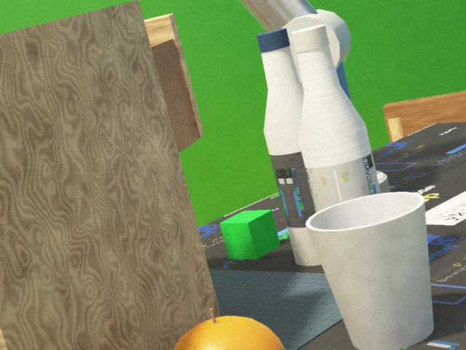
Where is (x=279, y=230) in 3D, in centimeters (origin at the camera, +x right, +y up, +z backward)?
(5.3, -6.4, -117.6)

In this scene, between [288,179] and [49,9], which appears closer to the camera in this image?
[288,179]

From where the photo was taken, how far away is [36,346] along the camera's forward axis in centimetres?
57.8

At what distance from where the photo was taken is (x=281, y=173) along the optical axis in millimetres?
1000

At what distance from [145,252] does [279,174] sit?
29.5cm

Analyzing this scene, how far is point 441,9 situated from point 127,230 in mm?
3905

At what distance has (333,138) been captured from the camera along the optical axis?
870mm

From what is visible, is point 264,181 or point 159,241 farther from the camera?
point 264,181

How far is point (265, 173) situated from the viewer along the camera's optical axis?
14.057 feet

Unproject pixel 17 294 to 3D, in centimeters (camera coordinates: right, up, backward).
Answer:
(-12.0, -6.6, -56.9)

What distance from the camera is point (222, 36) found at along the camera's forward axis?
13.666 ft

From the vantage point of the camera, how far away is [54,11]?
3971 mm

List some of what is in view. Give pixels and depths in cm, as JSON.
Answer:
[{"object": "cup", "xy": [378, 267], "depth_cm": 73.3}]

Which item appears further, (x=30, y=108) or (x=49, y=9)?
(x=49, y=9)

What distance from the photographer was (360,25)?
14.187 feet

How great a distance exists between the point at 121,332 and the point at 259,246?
422mm

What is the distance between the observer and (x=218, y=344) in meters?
0.649

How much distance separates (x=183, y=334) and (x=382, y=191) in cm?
44.0
